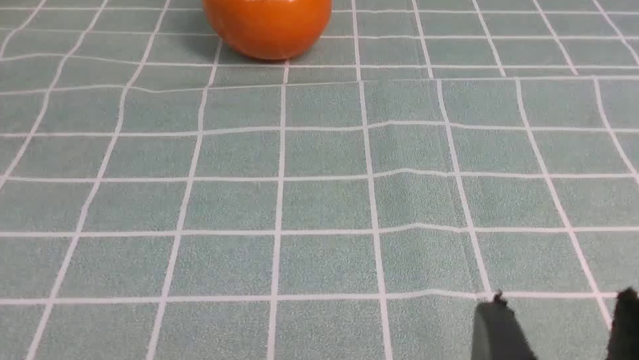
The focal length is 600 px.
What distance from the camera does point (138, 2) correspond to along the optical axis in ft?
1.582

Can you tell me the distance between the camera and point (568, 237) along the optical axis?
0.955ft

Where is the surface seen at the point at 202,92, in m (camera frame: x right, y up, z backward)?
(-0.073, 0.054, -0.377)

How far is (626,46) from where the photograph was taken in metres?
0.428

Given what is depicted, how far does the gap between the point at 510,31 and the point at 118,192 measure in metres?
0.299

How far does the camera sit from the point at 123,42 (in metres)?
0.436

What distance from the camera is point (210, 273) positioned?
0.276 metres

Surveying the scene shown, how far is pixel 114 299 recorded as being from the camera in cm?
26.6

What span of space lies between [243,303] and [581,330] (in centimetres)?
14.4

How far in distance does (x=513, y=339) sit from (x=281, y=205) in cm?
22.2

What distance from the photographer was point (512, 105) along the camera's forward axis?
0.370 meters

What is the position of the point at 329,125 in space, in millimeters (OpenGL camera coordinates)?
(6, 32, -357)

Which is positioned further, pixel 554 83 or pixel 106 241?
pixel 554 83

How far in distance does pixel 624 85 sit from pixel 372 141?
174 mm

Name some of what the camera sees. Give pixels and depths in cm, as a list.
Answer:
- persimmon [266, 3]: 37.2 cm

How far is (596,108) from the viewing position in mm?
370

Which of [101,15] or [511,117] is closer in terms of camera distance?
[511,117]
